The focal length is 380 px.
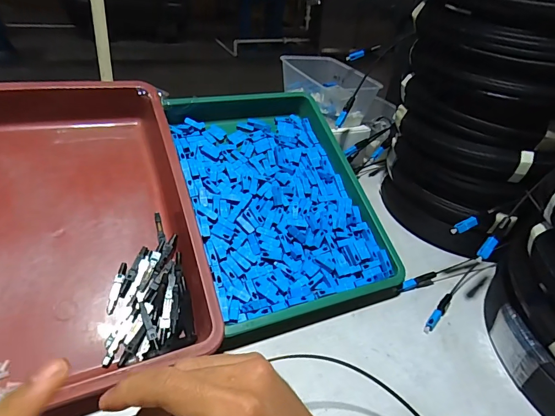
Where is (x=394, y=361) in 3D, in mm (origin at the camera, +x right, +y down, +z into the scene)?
(120, 157, 389)

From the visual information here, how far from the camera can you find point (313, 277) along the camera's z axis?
1.412 ft

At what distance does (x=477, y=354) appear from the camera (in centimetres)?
40.1

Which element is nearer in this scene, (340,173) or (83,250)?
(83,250)

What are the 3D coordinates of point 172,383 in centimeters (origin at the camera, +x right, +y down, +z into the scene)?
(-5.2, 8.8, 19.0)

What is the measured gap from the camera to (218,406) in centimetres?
18.6

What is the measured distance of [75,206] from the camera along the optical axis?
0.430 m

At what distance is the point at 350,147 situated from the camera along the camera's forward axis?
0.640 metres

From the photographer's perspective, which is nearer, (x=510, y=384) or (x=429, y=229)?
(x=510, y=384)

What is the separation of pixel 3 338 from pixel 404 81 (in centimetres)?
53.6

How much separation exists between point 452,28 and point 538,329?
315 mm

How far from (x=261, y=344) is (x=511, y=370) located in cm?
25.1

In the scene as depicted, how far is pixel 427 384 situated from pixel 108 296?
1.072ft

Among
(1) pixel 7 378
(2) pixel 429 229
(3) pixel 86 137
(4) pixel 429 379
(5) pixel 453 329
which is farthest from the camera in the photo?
(2) pixel 429 229

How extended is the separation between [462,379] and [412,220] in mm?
246

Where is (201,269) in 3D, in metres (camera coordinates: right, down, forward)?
(-0.076, 0.061, 0.378)

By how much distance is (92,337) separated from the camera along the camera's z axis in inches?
14.18

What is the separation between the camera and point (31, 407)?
15.2 cm

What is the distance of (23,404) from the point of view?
0.494ft

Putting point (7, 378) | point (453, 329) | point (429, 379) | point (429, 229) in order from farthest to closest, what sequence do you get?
point (429, 229) > point (453, 329) > point (429, 379) > point (7, 378)

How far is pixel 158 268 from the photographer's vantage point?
1.337ft

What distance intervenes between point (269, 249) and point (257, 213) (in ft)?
0.165

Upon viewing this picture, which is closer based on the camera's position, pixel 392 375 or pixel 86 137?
pixel 392 375
